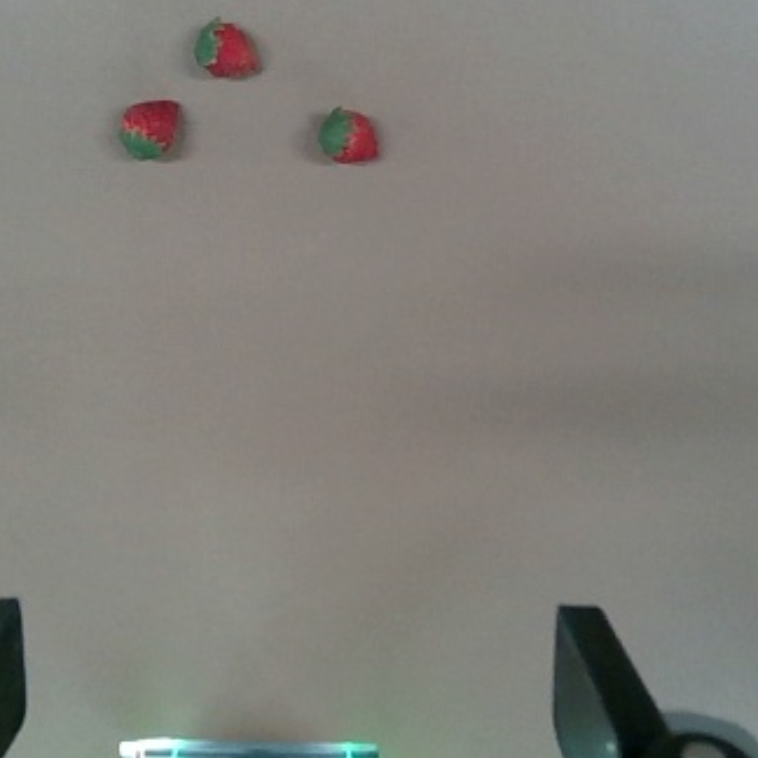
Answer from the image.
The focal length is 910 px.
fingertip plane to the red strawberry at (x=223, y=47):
14.9 in
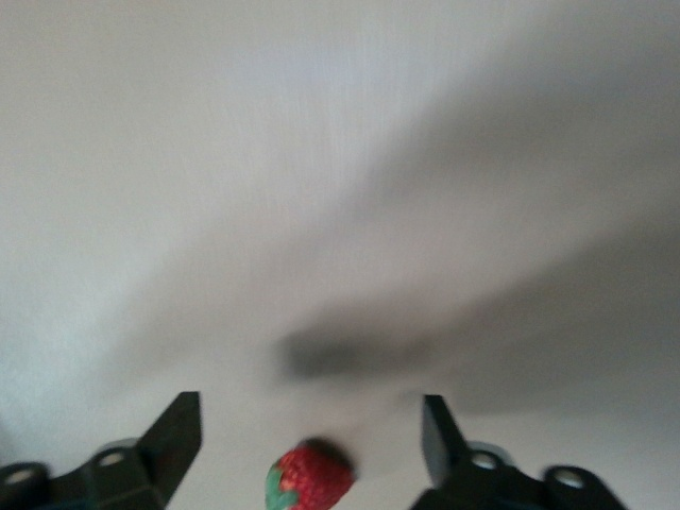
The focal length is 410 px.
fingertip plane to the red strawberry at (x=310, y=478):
0.6 in
